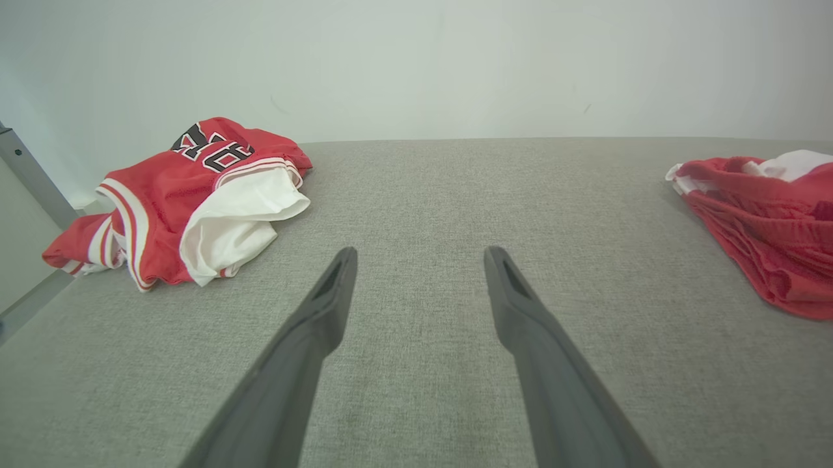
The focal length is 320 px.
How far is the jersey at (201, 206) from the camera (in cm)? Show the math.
True size ≈ 22.9 cm
Endpoints: (84, 274), (301, 149)
Apparent size = √((301 − 84)² + (274 − 149)²) = 250 px
Distance = focal length × true size / apparent size = 320 × 22.9 / 250 = 29.3 cm
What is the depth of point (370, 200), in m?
0.296
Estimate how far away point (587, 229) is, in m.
0.245
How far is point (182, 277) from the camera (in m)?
0.226
